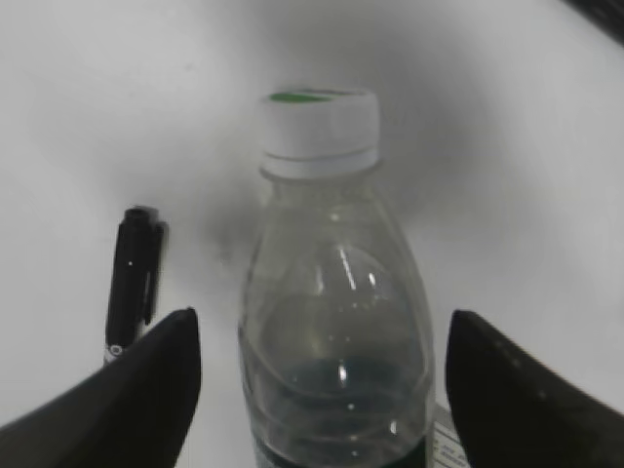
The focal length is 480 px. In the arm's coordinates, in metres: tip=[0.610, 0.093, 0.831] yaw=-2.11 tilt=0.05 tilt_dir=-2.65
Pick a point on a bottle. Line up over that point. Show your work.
Bottle: at (336, 346)
Going straight down, the gripper lands at: (314, 263)
Offset right in the picture: about 0.008 m
Offset up in the picture: about -0.025 m
Picture right, in the arm's axes = (cos(yaw), sin(yaw)) = (cos(-2.11), sin(-2.11)) = (-0.513, -0.858)
Picture up, in the arm's axes = (-sin(yaw), cos(yaw)) = (0.858, -0.513)
Move = offset right * picture right + offset up * picture up = 0.008 * (-0.513, -0.858) + (-0.025) * (0.858, -0.513) = (-0.026, 0.006) m
Target = tip + move = (0.610, 0.093) + (-0.026, 0.006) = (0.584, 0.099) m
Length of the move = sqrt((-0.026)^2 + 0.006^2) = 0.027 m
Lined up before the move (within 0.02 m)? 0.027 >= 0.02, so no
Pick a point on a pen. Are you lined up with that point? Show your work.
Pen: at (139, 236)
Going straight down, the gripper lands at: (314, 263)
Offset right in the picture: about -0.056 m
Offset up in the picture: about 0.013 m
Picture right, in the arm's axes = (cos(yaw), sin(yaw)) = (cos(-2.11), sin(-2.11)) = (-0.513, -0.858)
Picture up, in the arm's axes = (-sin(yaw), cos(yaw)) = (0.858, -0.513)
Move = offset right * picture right + offset up * picture up = -0.056 * (-0.513, -0.858) + 0.013 * (0.858, -0.513) = (0.040, 0.041) m
Target = tip + move = (0.610, 0.093) + (0.040, 0.041) = (0.650, 0.134) m
Length of the move = sqrt(0.040^2 + 0.041^2) = 0.057 m
Lined up (within 0.02 m)? 0.057 >= 0.02, so no
